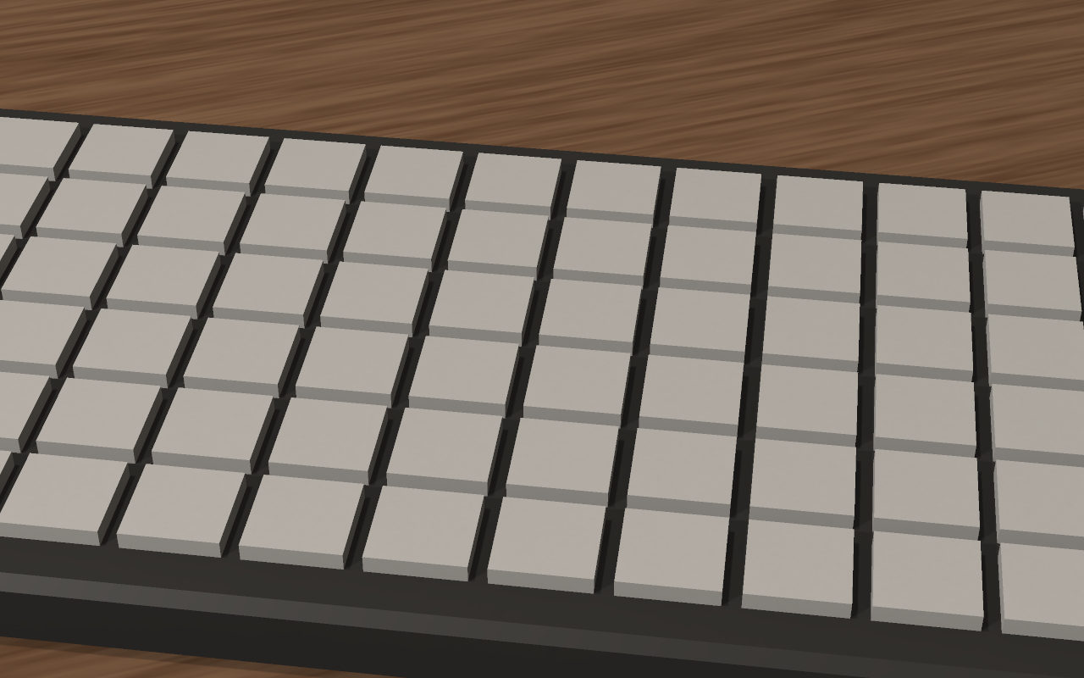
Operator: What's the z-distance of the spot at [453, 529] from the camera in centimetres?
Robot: Roughly 31.8 centimeters
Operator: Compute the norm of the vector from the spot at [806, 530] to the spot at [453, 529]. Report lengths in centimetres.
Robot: Roughly 5.4 centimeters
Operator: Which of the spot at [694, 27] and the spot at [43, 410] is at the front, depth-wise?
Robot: The spot at [43, 410]
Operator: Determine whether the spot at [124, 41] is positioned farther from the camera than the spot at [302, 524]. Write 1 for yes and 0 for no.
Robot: 1
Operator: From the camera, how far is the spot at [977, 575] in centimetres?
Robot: Roughly 31.0 centimeters
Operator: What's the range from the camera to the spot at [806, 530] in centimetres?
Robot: Roughly 31.8 centimeters
